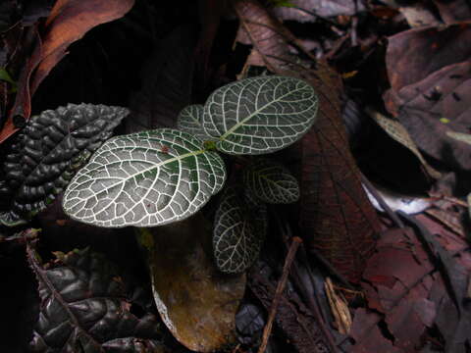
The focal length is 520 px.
### The fittonia plant is how far from the camera? I need it in inches.
approximately 8.6 inches

### how long the fittonia plant in real life
I need it in inches.
approximately 4.5 inches

